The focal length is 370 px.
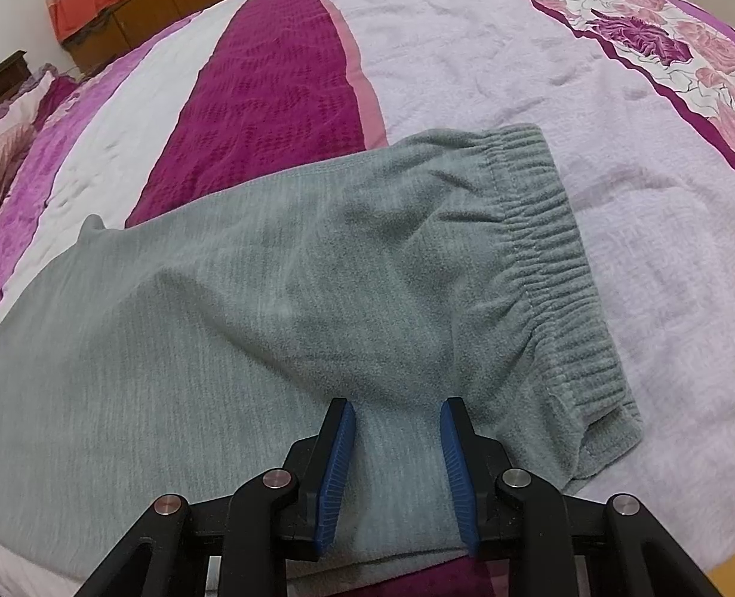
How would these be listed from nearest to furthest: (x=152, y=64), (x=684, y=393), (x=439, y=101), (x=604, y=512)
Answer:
(x=604, y=512) → (x=684, y=393) → (x=439, y=101) → (x=152, y=64)

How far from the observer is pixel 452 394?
104 millimetres

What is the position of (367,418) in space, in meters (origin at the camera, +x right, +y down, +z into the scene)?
(0.000, 0.037, 0.108)

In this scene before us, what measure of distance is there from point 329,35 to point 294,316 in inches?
12.99

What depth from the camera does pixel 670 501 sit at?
6.7 centimetres

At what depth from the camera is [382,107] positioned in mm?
200

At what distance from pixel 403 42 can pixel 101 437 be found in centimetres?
33.7

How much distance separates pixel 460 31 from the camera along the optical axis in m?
0.241

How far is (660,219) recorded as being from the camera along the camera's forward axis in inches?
4.56

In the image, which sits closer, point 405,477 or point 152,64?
point 405,477

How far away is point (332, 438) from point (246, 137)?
8.03 inches

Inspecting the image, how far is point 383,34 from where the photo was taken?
271 millimetres

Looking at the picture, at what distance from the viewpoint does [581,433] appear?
0.083 meters

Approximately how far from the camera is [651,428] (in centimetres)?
8.3

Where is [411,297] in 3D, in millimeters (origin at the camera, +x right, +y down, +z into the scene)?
(14, 0, 113)

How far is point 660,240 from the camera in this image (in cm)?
11.2

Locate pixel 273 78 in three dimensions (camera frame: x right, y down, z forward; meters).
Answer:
(-0.086, -0.192, 0.273)

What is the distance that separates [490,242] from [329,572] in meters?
0.114

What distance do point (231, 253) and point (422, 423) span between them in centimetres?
9.3

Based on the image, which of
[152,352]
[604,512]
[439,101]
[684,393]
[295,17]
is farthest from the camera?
[295,17]

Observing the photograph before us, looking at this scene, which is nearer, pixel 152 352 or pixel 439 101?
pixel 152 352

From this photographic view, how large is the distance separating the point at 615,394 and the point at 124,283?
21.4cm

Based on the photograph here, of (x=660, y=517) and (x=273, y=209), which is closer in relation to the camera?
(x=660, y=517)
